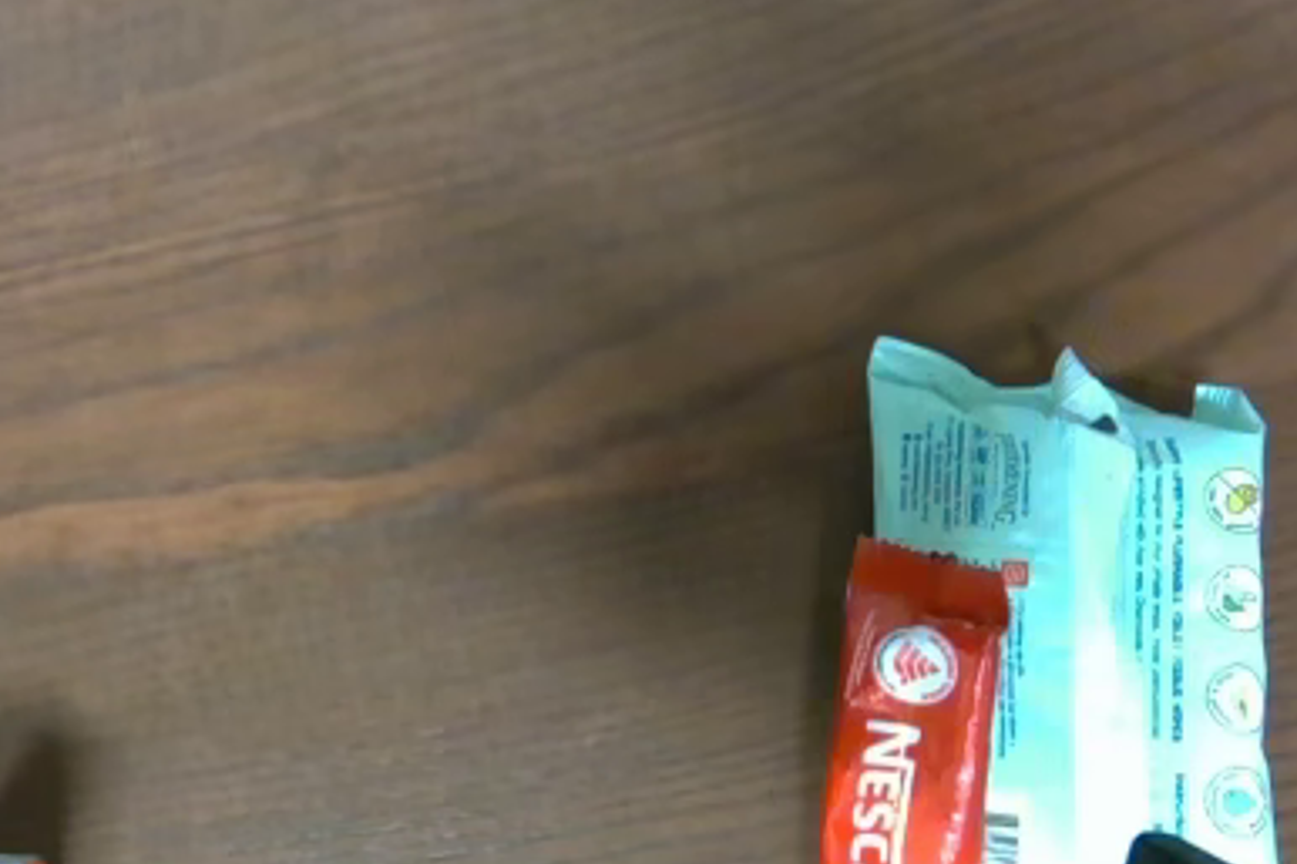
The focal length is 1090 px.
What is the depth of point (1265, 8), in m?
0.262
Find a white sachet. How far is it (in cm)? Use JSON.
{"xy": [1144, 704], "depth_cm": 20.3}
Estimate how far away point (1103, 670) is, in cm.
20.6
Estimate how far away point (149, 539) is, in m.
0.261
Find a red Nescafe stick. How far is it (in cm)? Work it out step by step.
Position in the image: (905, 855)
Edges: (820, 844), (980, 859)
Apparent size = sqrt((980 - 820)^2 + (859 - 844)^2) = 161 px
Real size ≈ 2.9 cm
Depth = focal length * real size / apparent size = 1090 * 2.9 / 161 = 19.6 cm
